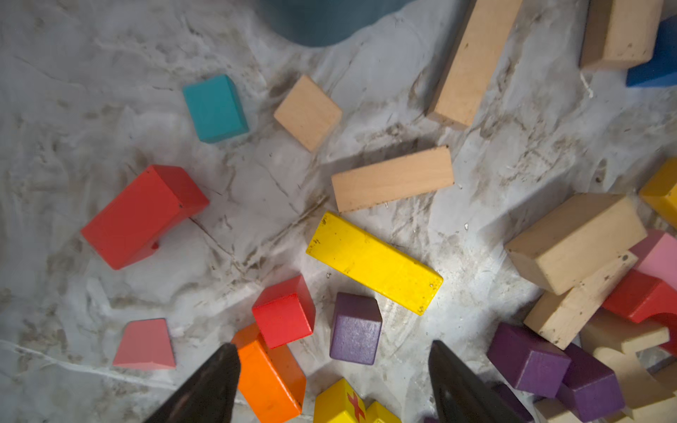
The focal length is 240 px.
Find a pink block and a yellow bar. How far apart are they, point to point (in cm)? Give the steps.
Pink block: at (144, 350), depth ≈ 17.3 cm
Yellow bar: at (342, 245), depth ≈ 15.3 cm
Difference in the image plane ≈ 16.1 cm
Depth difference = 17.3 − 15.3 = 2.0 cm
Straight-line distance = √(difference in the image plane² + depth difference²) = √(16.1² + 2.0²) = 16.2 cm
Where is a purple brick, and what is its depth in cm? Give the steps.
Pixel: (355, 332)
Edges: (332, 325), (380, 332)
Size in pixels = √((380 − 332)² + (332 − 325)²) = 49 px
Real size ≈ 3.0 cm
Distance from the camera = focal length × real size / size in pixels = 240 × 3.0 / 49 = 14.7 cm
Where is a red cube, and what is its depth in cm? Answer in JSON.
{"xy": [283, 309], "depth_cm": 14.7}
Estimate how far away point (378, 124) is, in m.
0.155
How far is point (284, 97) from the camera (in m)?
0.152
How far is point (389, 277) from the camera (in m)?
0.156
